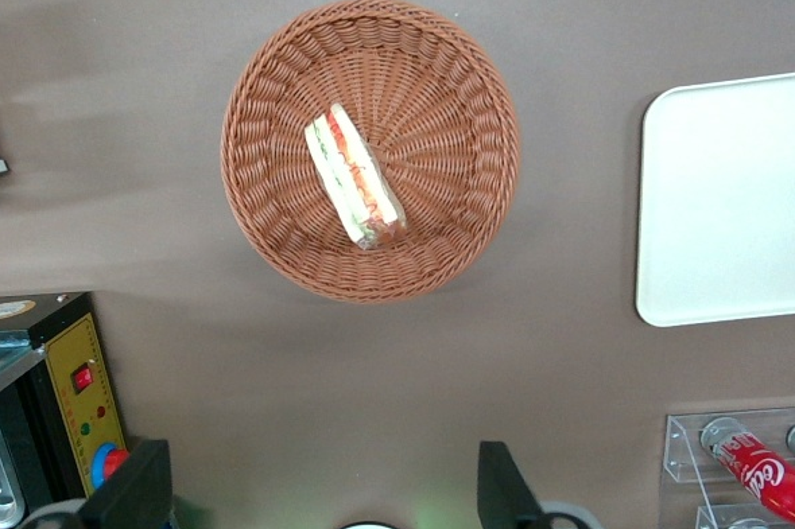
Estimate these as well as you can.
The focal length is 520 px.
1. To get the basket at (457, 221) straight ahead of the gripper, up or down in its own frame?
up
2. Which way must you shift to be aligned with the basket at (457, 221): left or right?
right
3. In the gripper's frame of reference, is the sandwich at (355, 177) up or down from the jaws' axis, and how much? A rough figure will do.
up by 9 cm
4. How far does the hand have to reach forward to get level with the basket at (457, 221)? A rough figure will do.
41 cm
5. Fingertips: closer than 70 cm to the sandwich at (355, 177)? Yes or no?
yes
